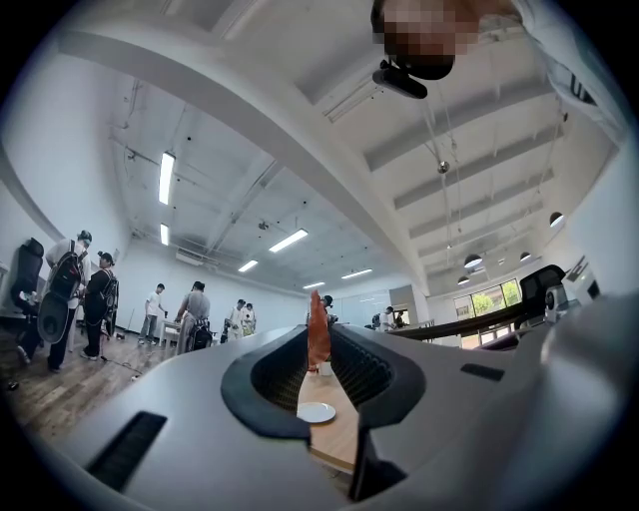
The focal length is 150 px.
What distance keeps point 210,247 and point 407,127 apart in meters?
6.088

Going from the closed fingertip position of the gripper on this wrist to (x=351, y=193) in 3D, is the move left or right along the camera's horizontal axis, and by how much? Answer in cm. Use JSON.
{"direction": "right", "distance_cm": 31.7}

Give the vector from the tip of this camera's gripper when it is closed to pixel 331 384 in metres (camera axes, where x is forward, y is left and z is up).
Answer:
(0.567, -0.071, -0.677)

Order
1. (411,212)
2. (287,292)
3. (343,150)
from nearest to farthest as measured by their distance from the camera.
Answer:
(343,150) < (411,212) < (287,292)

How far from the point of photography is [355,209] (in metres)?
1.506

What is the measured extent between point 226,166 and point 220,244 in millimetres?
3078

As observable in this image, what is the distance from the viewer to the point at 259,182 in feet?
8.427

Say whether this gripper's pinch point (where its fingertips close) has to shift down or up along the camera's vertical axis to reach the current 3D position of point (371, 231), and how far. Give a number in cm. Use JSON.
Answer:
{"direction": "up", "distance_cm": 33.7}

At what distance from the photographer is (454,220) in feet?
11.583

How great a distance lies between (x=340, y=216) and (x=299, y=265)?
3498 mm

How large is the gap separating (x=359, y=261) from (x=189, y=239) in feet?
21.500

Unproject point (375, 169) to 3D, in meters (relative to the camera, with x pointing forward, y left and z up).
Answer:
(2.436, -1.058, 1.534)

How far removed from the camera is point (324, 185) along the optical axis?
4.066 ft

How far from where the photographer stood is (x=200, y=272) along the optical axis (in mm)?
4647

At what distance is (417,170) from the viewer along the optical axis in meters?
2.626

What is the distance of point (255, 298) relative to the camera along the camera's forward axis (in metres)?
5.760

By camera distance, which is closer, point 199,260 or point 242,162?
point 242,162

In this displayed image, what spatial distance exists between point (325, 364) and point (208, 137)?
10.902 feet

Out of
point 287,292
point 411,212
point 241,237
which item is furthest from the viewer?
point 287,292

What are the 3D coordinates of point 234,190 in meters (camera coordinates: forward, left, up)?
(2.817, 1.766, 1.339)

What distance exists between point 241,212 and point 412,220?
4748mm

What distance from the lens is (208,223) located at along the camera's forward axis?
363.3cm

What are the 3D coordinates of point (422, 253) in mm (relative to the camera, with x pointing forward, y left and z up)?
(5254, -4148, 11)

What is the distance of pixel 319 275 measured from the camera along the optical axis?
7544 mm

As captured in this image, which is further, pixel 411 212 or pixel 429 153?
pixel 411 212

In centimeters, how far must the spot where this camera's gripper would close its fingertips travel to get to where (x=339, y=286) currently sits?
669.3

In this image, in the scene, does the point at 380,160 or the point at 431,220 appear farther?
the point at 431,220
